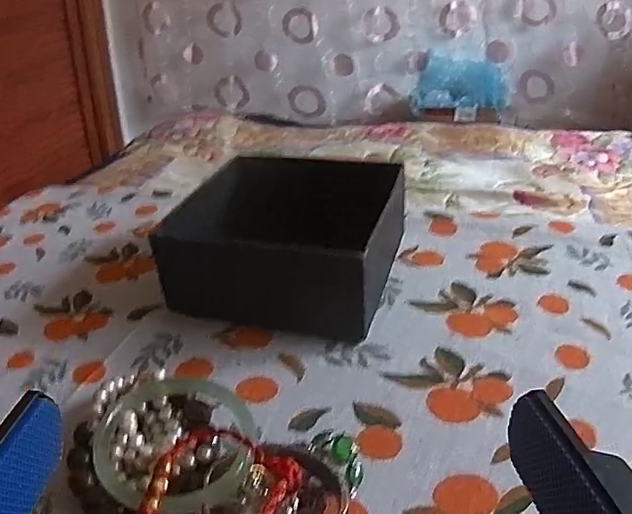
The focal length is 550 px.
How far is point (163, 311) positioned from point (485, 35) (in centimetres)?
201.8

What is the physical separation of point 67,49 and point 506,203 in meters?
1.149

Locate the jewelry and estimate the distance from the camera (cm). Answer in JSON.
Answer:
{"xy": [201, 474], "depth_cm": 21.1}

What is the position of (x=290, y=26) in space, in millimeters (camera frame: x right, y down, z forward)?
(-97, -929, 2085)

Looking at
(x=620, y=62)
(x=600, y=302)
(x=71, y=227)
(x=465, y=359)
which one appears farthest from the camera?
(x=620, y=62)

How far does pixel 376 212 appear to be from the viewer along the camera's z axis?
0.384 metres

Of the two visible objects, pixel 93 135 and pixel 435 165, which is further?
pixel 93 135

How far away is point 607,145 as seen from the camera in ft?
4.328

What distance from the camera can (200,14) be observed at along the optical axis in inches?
83.73

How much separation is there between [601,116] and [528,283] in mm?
1986

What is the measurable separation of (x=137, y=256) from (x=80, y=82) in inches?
46.06

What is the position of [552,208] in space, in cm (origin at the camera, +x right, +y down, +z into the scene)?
(49.0, -9.8, 106.4)

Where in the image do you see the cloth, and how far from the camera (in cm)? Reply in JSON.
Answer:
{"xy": [603, 358], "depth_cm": 27.3}

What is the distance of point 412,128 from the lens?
1474 millimetres

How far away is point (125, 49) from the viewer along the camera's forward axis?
226.0cm

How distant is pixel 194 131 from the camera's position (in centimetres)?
151.2

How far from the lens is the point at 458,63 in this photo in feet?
6.648

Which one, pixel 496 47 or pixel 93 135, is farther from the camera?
pixel 496 47

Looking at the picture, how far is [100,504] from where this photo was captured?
20.3 centimetres

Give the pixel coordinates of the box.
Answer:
[282, 242]
